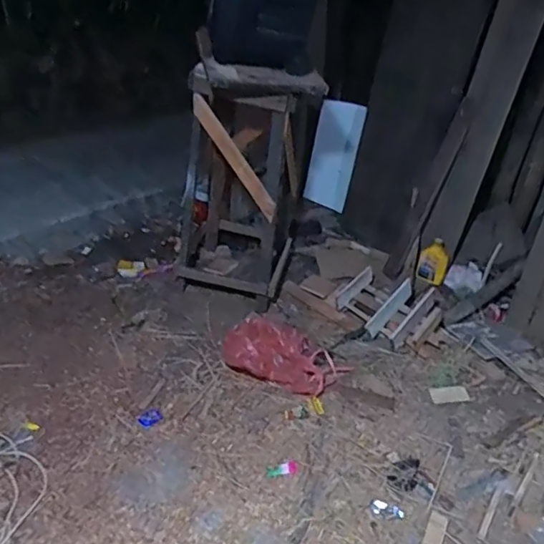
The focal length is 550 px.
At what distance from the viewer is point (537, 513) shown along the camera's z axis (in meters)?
1.40

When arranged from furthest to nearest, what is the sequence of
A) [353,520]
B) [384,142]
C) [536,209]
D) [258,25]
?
1. [384,142]
2. [536,209]
3. [258,25]
4. [353,520]

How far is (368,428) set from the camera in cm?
159.9

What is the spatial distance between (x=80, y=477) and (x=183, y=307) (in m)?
0.73

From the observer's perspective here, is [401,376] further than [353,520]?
Yes

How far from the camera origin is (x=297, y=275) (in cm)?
226.9

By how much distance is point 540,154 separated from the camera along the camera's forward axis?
2103mm

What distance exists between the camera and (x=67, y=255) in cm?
210.2

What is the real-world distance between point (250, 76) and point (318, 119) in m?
0.91

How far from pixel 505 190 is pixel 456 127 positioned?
406mm

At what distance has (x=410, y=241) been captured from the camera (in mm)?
2140

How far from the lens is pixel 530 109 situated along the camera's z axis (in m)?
2.08

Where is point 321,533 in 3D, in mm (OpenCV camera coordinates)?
(120, 630, 1319)

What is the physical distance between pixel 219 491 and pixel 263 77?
1.15 m

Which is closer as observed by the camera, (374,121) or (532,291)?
(532,291)

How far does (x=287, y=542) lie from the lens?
1.30m

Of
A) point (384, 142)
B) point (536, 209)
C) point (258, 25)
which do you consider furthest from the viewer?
point (384, 142)

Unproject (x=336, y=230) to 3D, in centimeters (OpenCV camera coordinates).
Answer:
(30.1, -19.7, 257.2)

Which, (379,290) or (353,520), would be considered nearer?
(353,520)

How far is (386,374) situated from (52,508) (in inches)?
40.73

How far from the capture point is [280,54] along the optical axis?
1.68 meters

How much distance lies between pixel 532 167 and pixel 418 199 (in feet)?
1.55

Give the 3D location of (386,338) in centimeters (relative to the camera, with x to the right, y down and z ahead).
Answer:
(39.1, 22.8, 186.5)
